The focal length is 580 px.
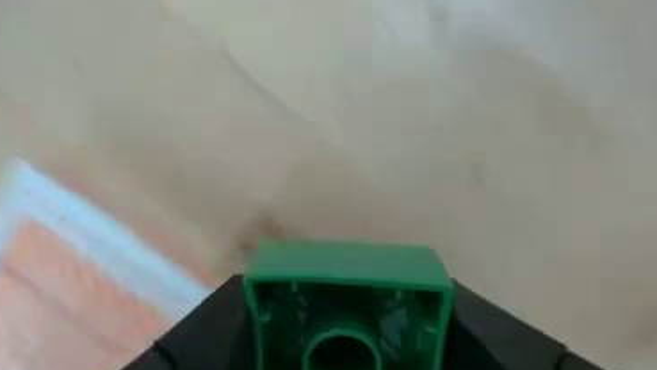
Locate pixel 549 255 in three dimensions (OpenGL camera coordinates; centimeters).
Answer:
(4.8, -1.5, -13.0)

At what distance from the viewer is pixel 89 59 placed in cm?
14.0

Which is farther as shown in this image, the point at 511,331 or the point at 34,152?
the point at 34,152

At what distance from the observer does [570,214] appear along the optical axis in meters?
0.129

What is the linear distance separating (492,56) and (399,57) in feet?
0.066

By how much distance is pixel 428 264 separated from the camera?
0.096 m

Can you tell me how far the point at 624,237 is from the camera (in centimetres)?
12.8

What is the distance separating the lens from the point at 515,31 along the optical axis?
5.16 inches

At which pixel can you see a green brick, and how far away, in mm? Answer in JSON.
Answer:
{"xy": [344, 351], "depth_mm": 97}

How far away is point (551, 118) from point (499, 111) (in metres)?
0.011

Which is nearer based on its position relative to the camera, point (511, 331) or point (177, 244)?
point (511, 331)

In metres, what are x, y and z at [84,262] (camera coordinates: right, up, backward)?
(-0.053, -0.017, -0.121)

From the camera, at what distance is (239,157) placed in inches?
5.35

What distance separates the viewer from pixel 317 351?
0.097 m

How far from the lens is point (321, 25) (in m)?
0.135

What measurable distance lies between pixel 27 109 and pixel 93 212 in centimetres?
4.0

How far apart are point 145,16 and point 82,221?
5.3 centimetres
